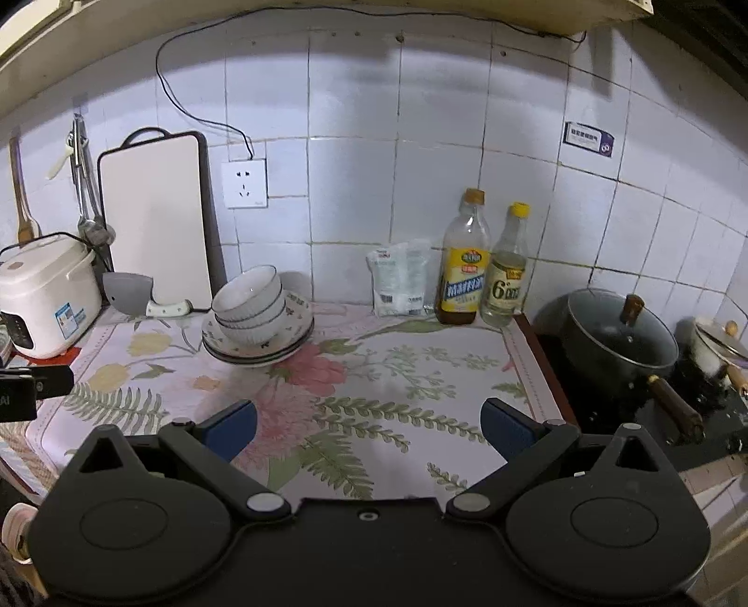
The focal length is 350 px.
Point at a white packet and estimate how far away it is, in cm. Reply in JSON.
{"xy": [398, 266], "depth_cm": 64.5}
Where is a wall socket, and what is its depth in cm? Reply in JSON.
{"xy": [245, 179], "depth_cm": 57.8}
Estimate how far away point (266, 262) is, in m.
0.687
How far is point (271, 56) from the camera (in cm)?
44.7
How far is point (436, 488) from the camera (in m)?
0.396
